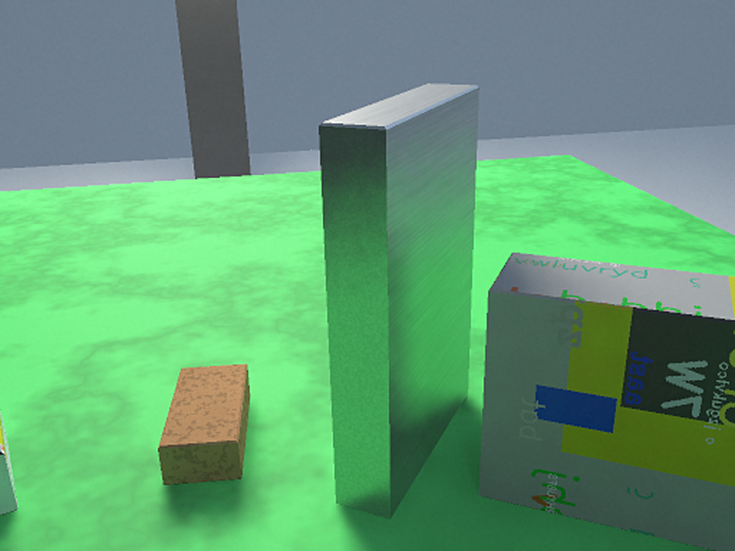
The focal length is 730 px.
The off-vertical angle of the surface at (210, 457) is 0°.
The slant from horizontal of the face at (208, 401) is 0°.
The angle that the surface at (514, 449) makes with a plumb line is 0°.
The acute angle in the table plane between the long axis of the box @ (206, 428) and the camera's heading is 5°.
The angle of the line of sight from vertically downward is 68°.
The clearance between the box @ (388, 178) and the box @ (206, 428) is 1.5 inches.
